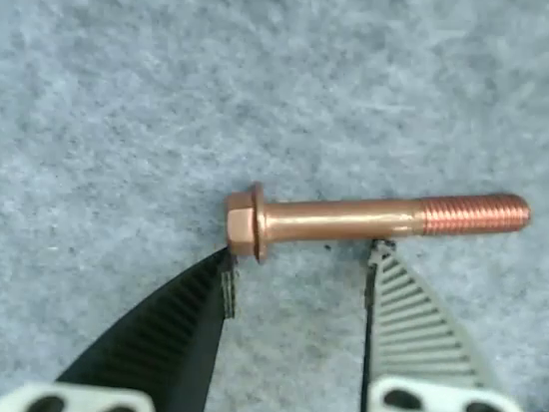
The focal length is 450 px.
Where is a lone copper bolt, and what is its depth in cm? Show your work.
Location: (378, 218)
Edges: (227, 223), (529, 208)
Size in pixels = sqrt((529 - 227)**2 + (223 - 208)**2) = 302 px
Physical size ~ 7.5 cm
Distance from the camera = focal length * physical size / size in pixels = 450 * 7.5 / 302 = 11.2 cm
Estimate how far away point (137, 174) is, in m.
0.12
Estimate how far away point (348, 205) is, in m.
0.11
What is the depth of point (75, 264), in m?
0.13
